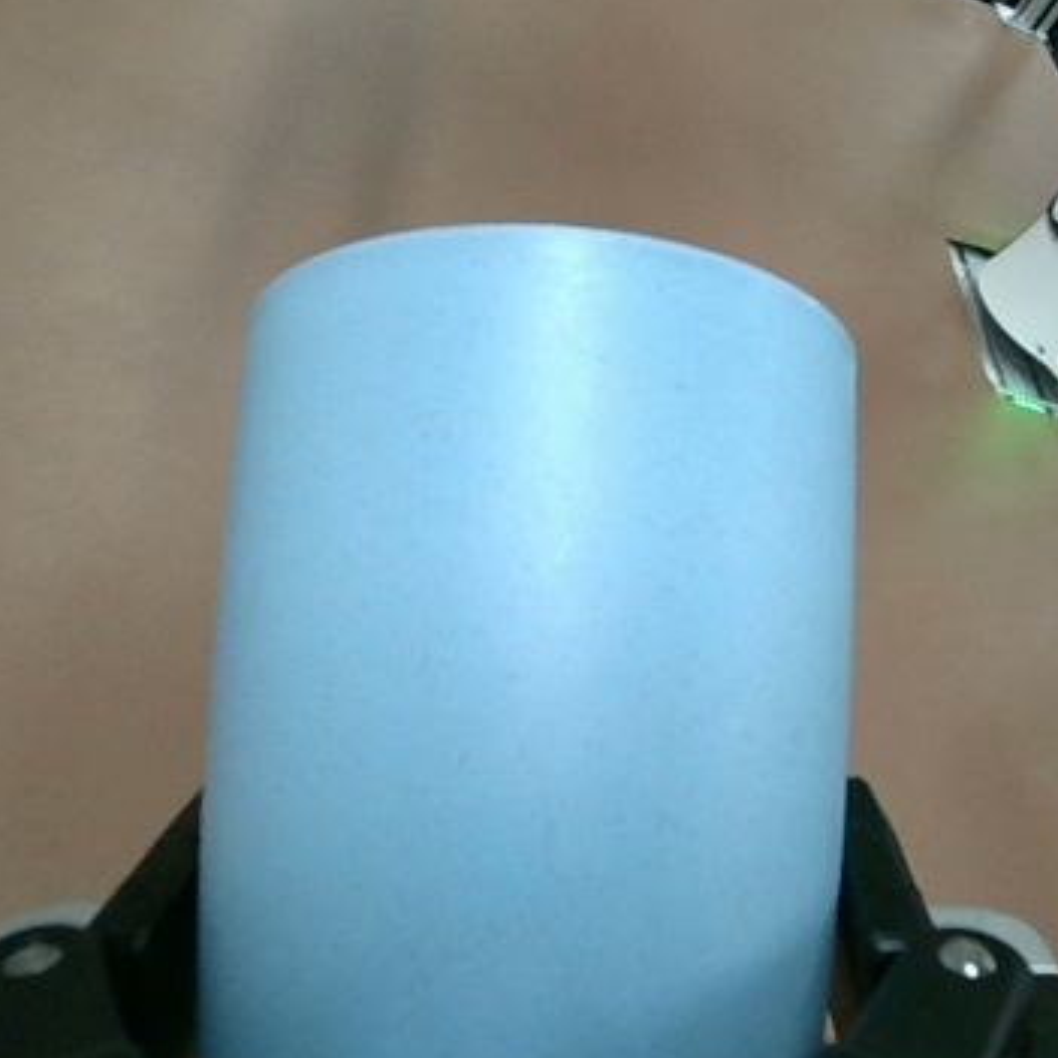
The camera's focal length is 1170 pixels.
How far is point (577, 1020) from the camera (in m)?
0.105
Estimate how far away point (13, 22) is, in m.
0.769
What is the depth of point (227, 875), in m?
0.118
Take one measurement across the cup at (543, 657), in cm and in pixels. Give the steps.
Actual span ~ 7.0 cm
Edge pixels: (215, 657), (851, 657)
Apparent span = 851 - 215 = 636 px
